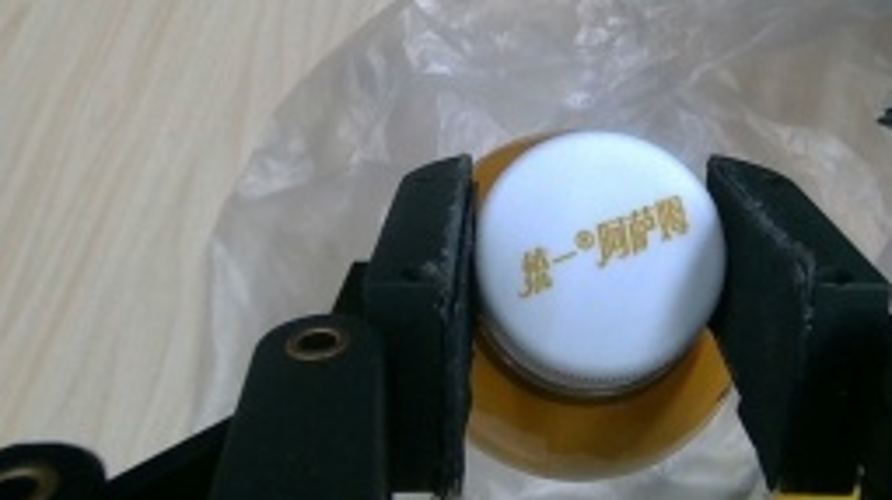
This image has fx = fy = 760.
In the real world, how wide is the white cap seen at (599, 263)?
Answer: Approximately 1.2 in
